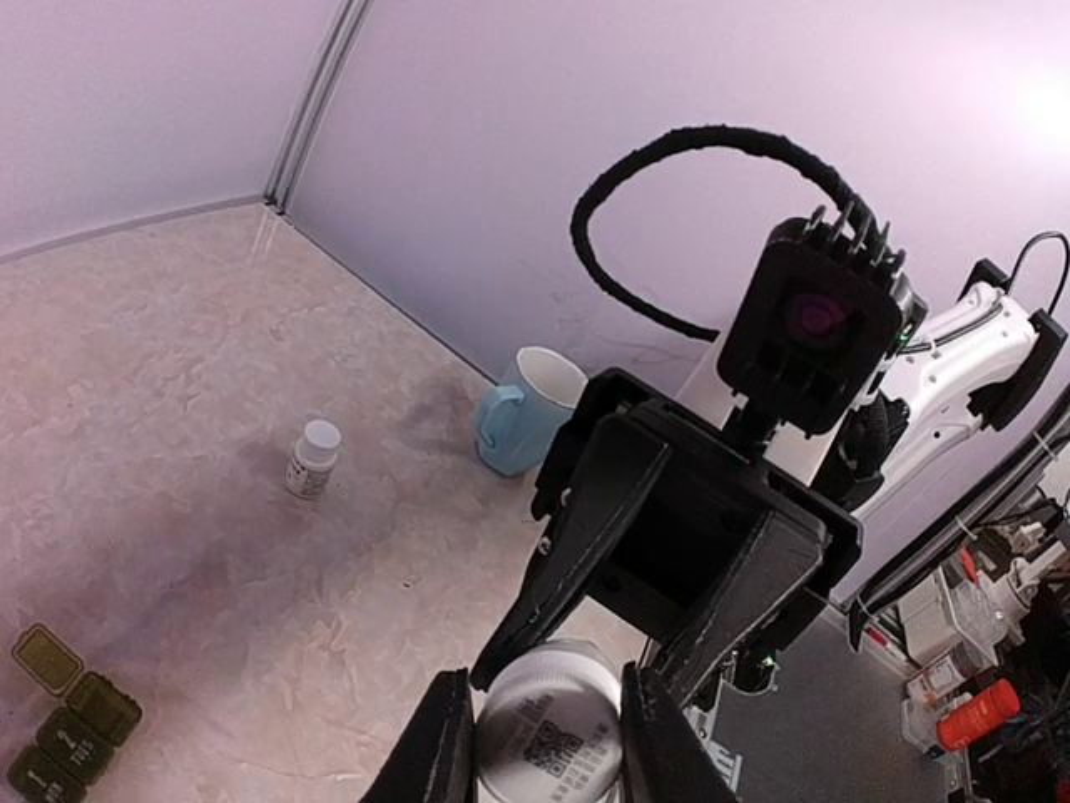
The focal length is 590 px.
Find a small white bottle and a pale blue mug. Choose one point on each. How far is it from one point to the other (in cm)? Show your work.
Small white bottle: pixel (313, 459), depth ≈ 41.3 cm
Pale blue mug: pixel (522, 414), depth ≈ 52.2 cm
Offset across the image ≈ 15.5 cm
Depth offset = 52.2 − 41.3 = 10.9 cm
Distance = √(offset across the image² + depth offset²) = √(15.5² + 10.9²) = 18.9 cm
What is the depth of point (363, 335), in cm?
63.1
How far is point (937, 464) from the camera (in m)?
0.602
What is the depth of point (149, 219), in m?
0.578
